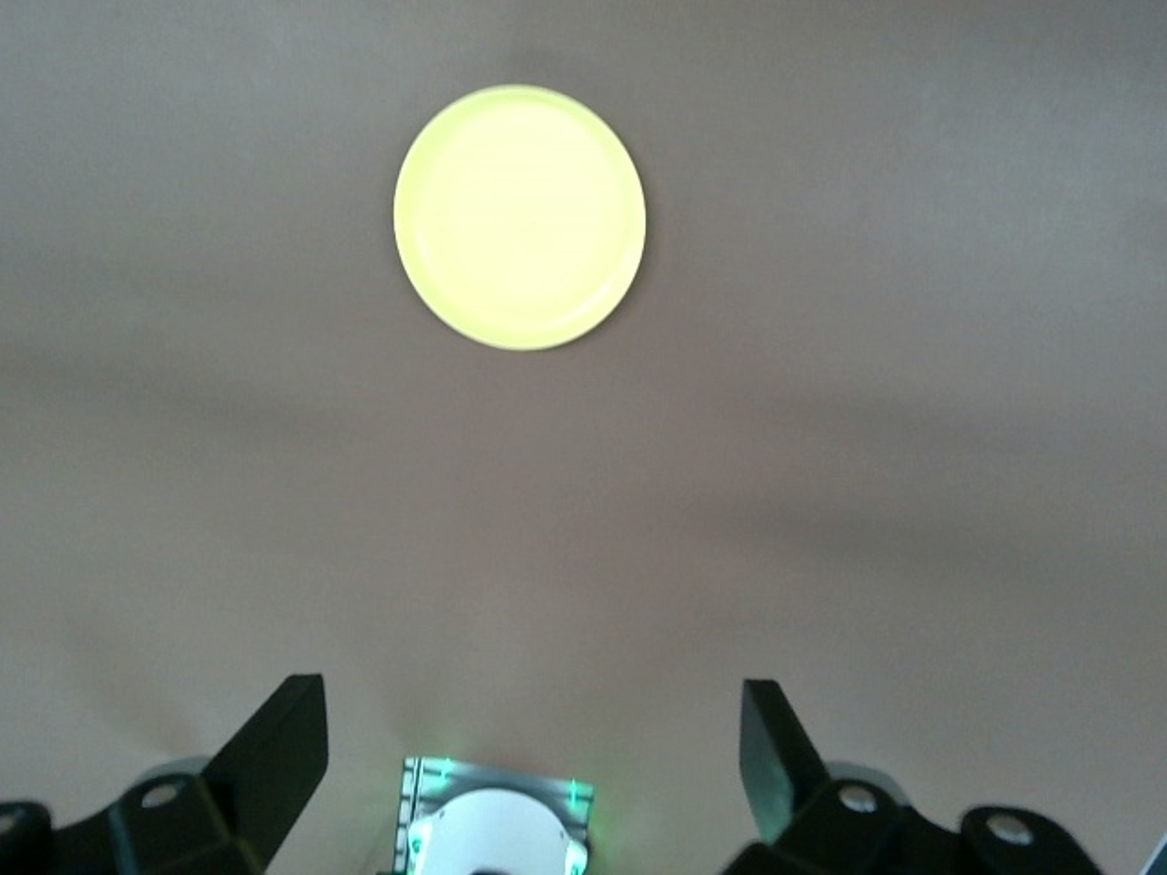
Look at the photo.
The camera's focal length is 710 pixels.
In the real world, how wide is the yellow plate?
A) 186mm
B) 322mm
C) 556mm
=> A
